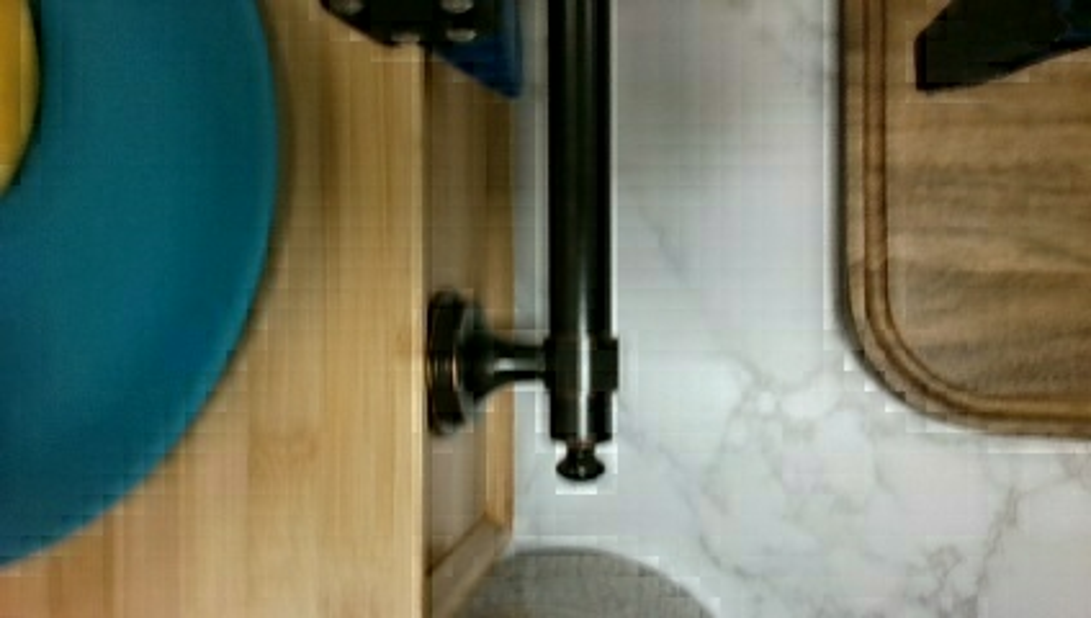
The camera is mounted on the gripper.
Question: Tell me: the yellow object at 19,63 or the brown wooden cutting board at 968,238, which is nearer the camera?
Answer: The yellow object.

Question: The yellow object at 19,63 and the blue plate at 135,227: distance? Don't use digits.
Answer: Fifty-four millimetres.

